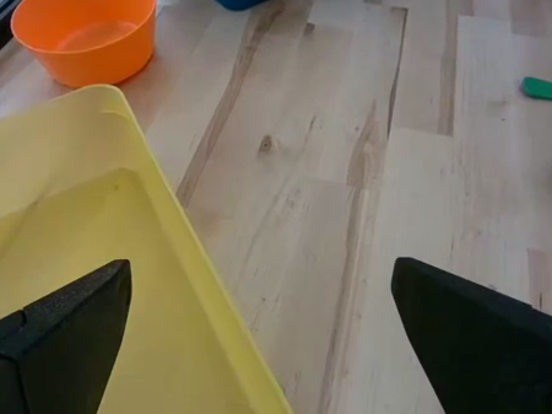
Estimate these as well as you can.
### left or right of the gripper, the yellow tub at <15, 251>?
With respect to the fingers, the yellow tub at <15, 251> is located on the left.

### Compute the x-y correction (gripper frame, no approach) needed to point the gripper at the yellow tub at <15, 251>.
The alignment correction needed for the yellow tub at <15, 251> in gripper coordinates is 14.8 centimetres to the left and 6.1 centimetres down.

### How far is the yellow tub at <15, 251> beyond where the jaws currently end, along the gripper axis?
In the gripper's forward direction, the gap from the tips to the yellow tub at <15, 251> measures 13.5 centimetres.

